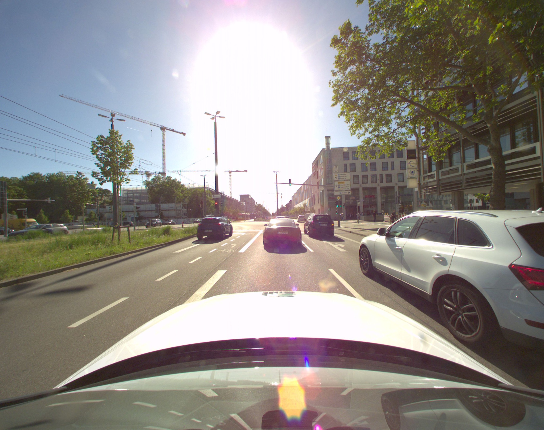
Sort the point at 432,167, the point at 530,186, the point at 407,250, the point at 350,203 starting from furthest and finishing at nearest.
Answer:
1. the point at 350,203
2. the point at 432,167
3. the point at 530,186
4. the point at 407,250

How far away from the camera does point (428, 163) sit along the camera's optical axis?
21918 mm

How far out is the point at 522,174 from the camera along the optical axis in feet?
42.0

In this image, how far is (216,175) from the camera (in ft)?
84.4

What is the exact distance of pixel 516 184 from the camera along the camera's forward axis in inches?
629

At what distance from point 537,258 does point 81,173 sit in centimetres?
2941

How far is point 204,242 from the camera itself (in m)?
12.2

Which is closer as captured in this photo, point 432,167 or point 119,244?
point 119,244

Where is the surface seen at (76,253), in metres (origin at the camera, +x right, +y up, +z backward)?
(-7.61, -1.50, -7.79)

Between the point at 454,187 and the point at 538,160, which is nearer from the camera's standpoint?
the point at 538,160

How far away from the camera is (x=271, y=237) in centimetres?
969

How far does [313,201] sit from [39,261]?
7441 centimetres

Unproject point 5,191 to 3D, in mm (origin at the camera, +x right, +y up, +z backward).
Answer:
(-38564, 3180, -29012)

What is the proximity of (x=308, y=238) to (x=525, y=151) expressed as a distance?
15.5 m

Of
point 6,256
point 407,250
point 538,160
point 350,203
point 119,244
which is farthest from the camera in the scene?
point 350,203

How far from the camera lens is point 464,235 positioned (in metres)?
2.62

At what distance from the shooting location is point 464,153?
1800cm

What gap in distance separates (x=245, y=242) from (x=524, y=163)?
59.2 feet

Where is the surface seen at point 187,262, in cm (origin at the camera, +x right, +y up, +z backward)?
(-304, -164, -698)

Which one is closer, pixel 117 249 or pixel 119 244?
pixel 117 249

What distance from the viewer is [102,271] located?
5.88m

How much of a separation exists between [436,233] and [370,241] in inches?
64.4

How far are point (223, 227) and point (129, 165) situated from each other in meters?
6.28
